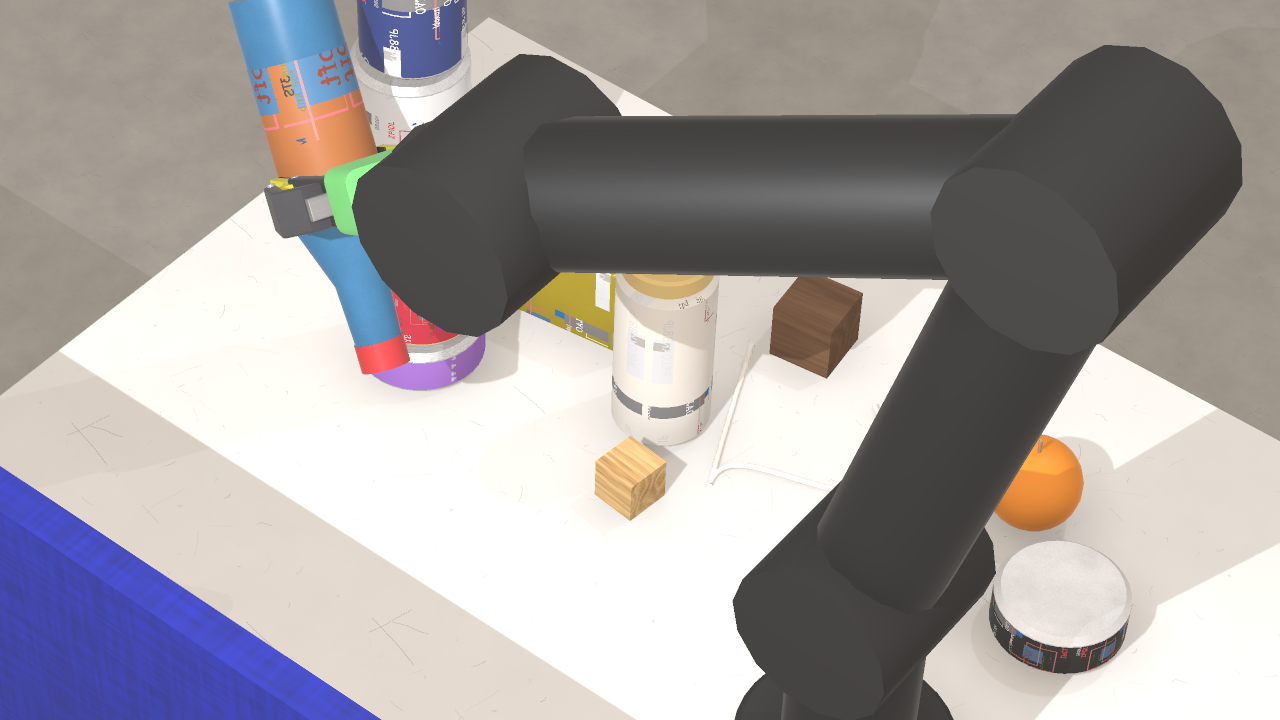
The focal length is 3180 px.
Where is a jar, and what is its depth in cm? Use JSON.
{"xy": [663, 355], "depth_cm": 199.4}
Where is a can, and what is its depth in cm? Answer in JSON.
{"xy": [1060, 607], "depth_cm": 193.2}
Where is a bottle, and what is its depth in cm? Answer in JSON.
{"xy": [319, 141], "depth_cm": 183.1}
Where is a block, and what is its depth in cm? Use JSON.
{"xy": [816, 324], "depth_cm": 208.2}
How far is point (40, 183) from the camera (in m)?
3.312
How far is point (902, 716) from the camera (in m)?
1.801
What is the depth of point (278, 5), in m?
1.816
